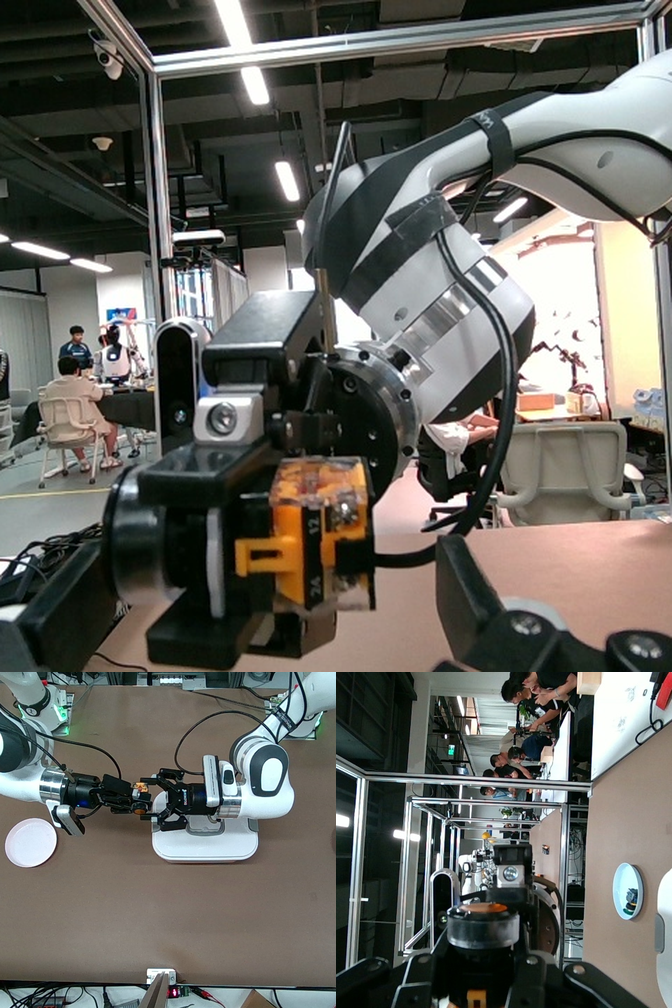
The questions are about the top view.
<question>Aligning with the switch at pixel (308, 547). Lateral correction? Vertical correction? [cm]</question>
<answer>Right: 0.9 cm / up: 1.7 cm</answer>
